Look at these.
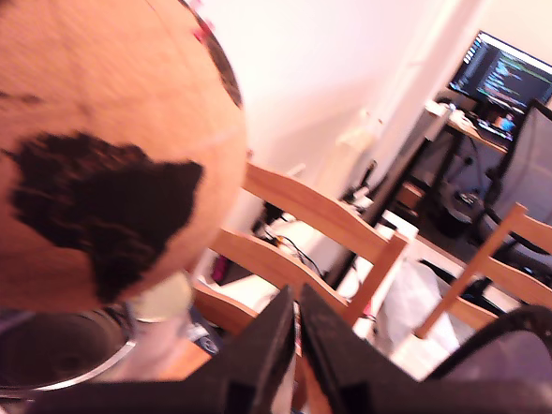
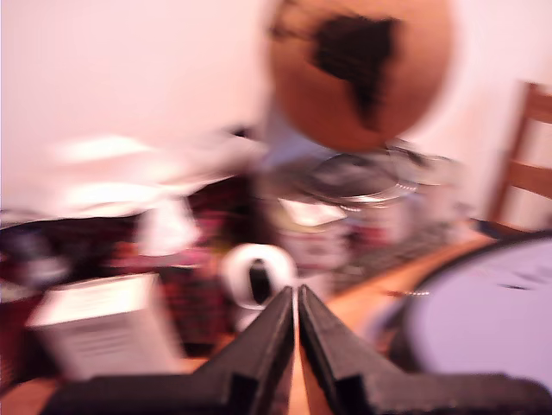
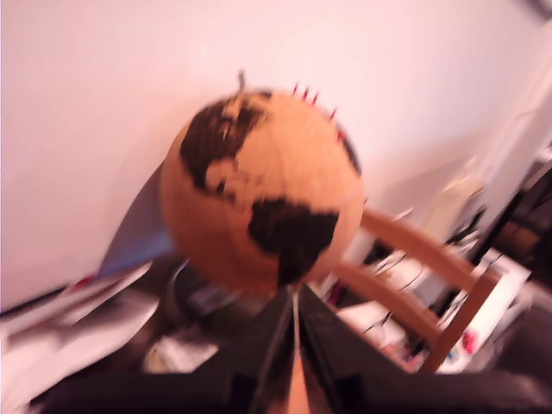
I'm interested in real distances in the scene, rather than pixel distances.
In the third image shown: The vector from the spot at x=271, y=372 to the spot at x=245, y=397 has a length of 2 centimeters.
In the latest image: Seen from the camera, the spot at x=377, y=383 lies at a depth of 6 centimeters.
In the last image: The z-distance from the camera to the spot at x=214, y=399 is 5 centimeters.
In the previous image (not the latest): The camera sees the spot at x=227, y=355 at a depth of 9 centimeters.
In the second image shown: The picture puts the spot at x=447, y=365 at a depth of 22 centimeters.
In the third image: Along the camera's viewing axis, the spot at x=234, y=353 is 9 centimeters out.
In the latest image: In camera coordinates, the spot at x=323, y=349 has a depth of 9 centimeters.
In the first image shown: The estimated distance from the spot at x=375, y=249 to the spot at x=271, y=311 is 65 centimeters.
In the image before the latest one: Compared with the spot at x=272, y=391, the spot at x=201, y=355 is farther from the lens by 37 centimeters.
